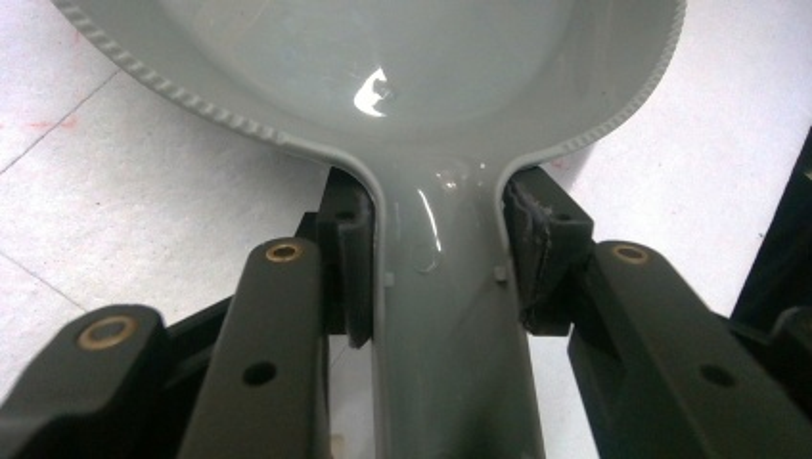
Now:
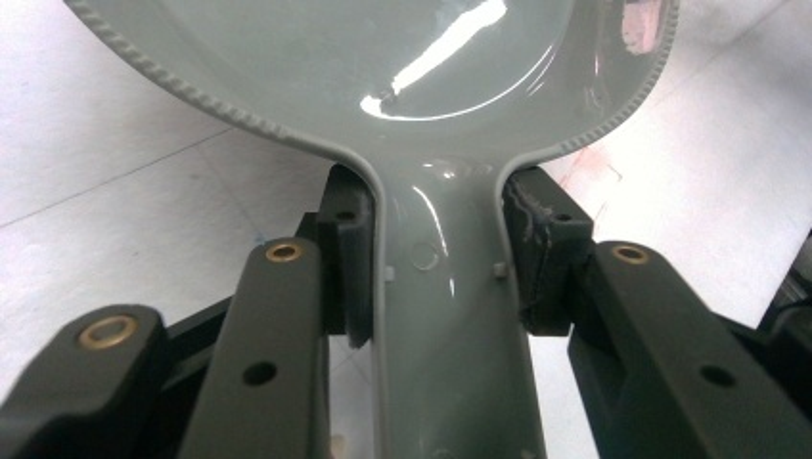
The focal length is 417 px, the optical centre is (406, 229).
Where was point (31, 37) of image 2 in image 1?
out of view
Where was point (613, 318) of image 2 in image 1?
on the gripper
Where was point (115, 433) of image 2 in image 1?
on the gripper
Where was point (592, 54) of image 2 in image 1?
out of view
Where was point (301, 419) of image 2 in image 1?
on the gripper
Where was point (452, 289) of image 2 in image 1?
moved
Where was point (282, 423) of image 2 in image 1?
on the gripper
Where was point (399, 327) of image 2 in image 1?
moved
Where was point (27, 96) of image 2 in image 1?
out of view
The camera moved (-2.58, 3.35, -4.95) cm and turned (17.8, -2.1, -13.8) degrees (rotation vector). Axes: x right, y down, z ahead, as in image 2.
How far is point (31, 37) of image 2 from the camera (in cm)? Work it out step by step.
Same point in image 1: out of view, so can't triangulate
Estimated depth ≈ 14.5 cm
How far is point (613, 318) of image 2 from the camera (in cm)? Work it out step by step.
Same point in image 1: it moves with the camera, so can't triangulate
Estimated depth ≈ 6.5 cm
